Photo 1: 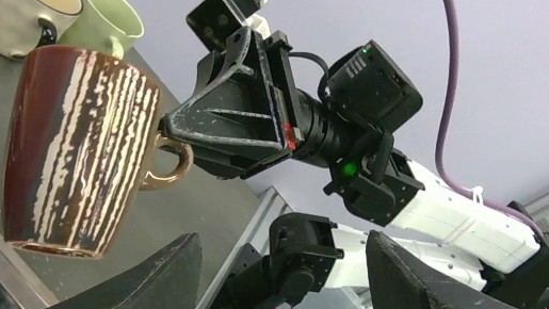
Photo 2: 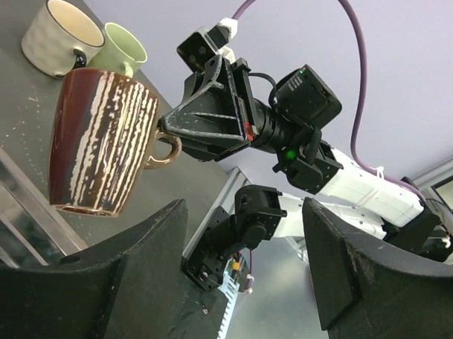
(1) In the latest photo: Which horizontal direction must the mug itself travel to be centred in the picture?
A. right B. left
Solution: A
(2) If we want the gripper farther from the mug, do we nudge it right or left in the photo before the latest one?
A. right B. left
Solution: A
